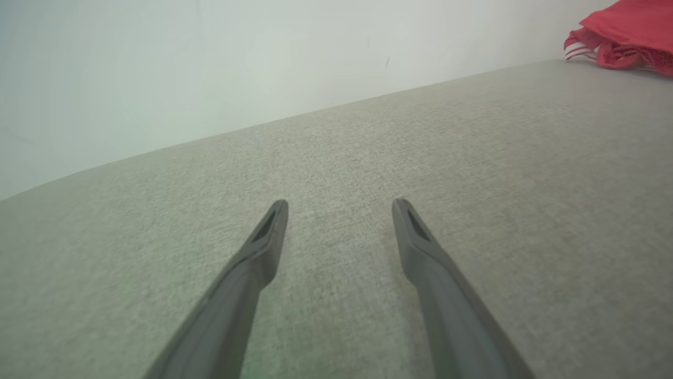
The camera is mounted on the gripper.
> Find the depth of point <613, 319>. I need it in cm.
8.2 centimetres.
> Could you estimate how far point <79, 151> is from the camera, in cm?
40.5 centimetres.
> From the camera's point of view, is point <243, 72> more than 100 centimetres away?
No.
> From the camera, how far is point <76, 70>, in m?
0.348 metres.
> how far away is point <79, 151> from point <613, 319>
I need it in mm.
627 millimetres.
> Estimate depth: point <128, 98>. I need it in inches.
15.3 inches.
